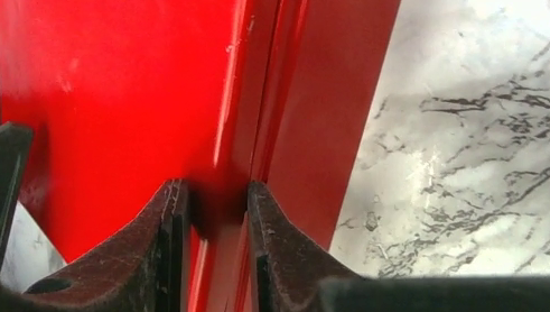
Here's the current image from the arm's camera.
The red box at (119, 26) is how far from the camera, in m? A rough figure will do.

0.15

What distance is the surface at (430, 141) from the camera at, in m? A rough figure will do.

0.17

Checking: how far is the surface at (162, 54) from my camera right now, in m? A rough figure will do.

0.14

Camera-wise, the surface at (471, 135) or the surface at (255, 137), which is closer?

surface at (255, 137)

The surface at (71, 107): how much farther than the surface at (285, 144), in m? A rough figure will do.

0.04

For the log: distance between the surface at (471, 135) and the red box at (119, 26), in m? A rough figure will do.

0.12

camera to the surface at (395, 71) distance pls
Measure in m. A rough figure will do.

0.17

